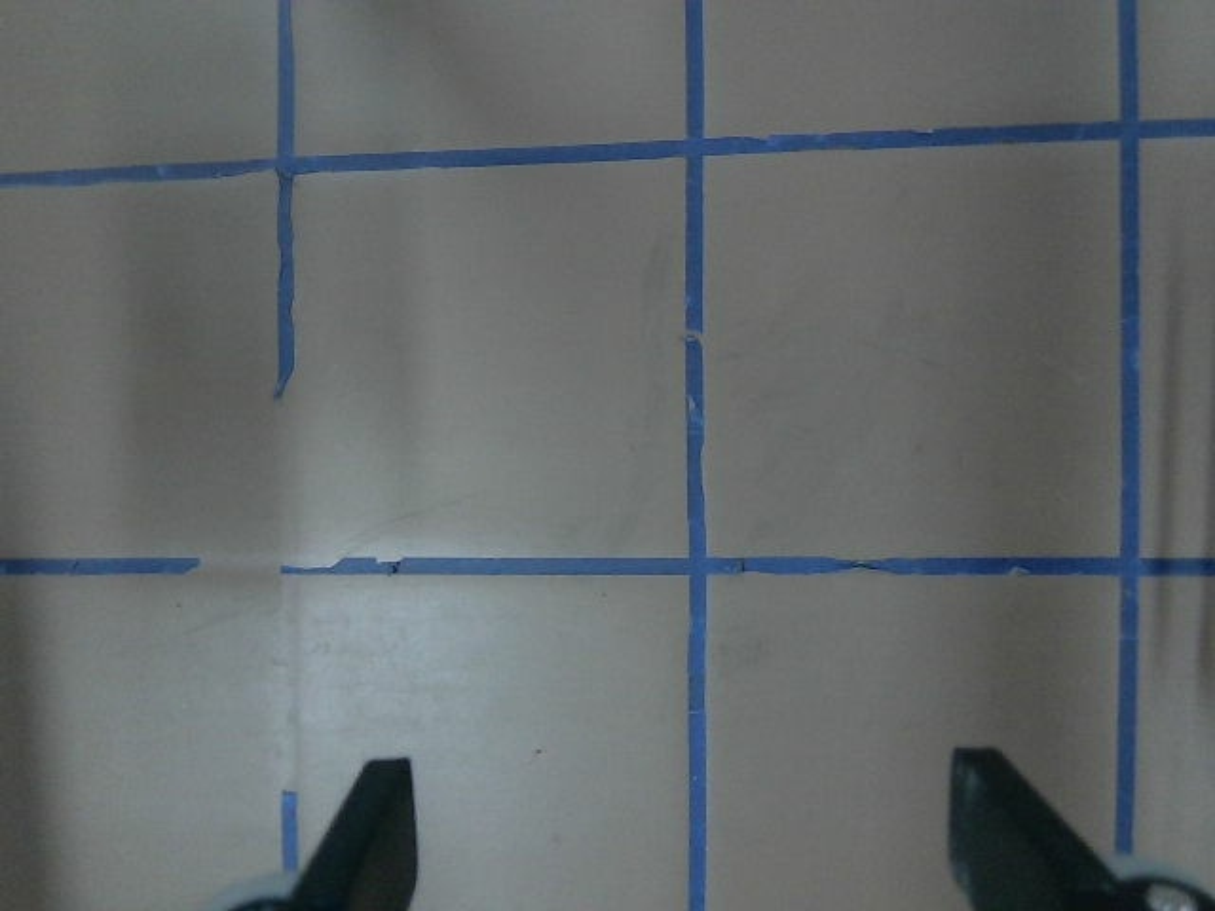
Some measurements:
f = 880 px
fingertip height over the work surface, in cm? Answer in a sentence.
The tips are 35.1 centimeters up.
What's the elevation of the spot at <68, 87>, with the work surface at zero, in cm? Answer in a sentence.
Its height is 0.0 centimeters.
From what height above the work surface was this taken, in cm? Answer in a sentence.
It's 51.0 centimeters up.
